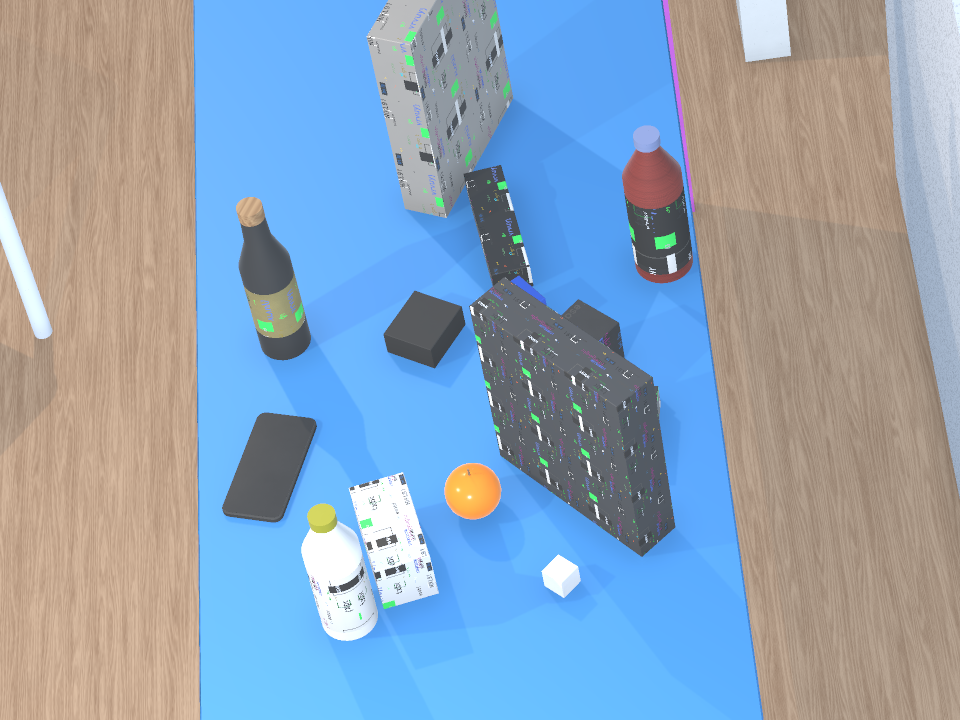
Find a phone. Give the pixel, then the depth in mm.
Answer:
(269, 467), 3863 mm

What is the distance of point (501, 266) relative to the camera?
13.043ft

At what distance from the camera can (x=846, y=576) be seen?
471.8cm

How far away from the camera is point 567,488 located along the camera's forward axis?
3.754 meters

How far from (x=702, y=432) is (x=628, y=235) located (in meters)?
0.317

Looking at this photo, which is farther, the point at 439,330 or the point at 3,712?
the point at 3,712

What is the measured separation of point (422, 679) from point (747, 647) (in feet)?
1.143

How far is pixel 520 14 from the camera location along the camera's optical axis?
429.8 cm

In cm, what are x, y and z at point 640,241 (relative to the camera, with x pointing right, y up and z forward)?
(18.5, 13.6, 393.0)

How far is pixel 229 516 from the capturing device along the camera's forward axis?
150.89 inches

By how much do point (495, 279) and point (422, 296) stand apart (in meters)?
0.088

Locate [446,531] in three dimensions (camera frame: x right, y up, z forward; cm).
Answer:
(-3.7, -19.0, 377.9)

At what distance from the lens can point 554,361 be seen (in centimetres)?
357.7

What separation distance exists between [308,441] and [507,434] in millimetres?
245

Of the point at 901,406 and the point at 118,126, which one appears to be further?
the point at 118,126

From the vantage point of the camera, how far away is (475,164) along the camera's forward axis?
13.564 feet

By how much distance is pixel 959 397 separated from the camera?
4529 millimetres

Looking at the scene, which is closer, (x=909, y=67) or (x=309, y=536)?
(x=309, y=536)
